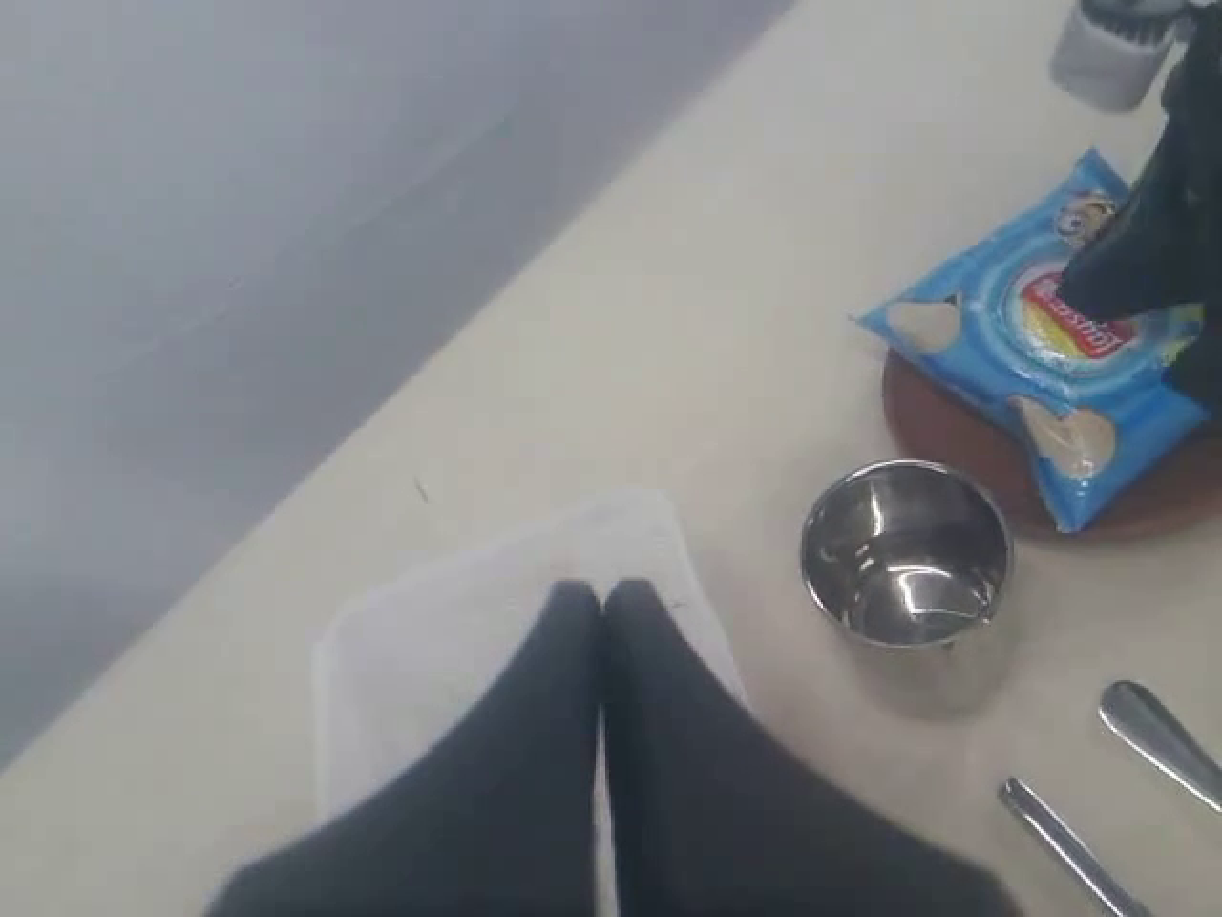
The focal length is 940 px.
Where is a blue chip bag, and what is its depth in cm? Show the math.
Position in the image: (1066, 381)
Edges: (982, 241), (1169, 450)
Size in pixels = √((1169 − 982)² + (450 − 241)²) = 280 px
Physical size ≈ 11.4 cm
Depth = focal length × physical size ÷ size in pixels = 940 × 11.4 ÷ 280 = 38.3 cm
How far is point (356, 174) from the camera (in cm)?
55.1
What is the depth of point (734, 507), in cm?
42.9
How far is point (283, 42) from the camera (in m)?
0.499
